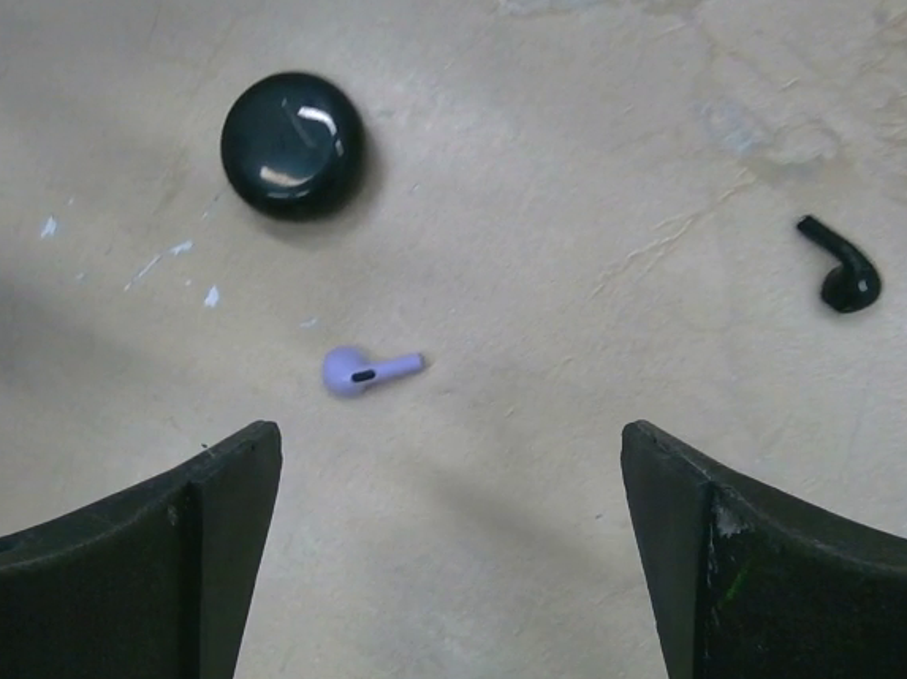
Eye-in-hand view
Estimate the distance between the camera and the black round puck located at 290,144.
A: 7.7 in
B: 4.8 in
A
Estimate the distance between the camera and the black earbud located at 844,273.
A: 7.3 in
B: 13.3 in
A
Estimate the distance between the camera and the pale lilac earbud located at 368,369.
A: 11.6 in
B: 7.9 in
B
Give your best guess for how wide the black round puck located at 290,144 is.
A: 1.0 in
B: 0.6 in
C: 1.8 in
C
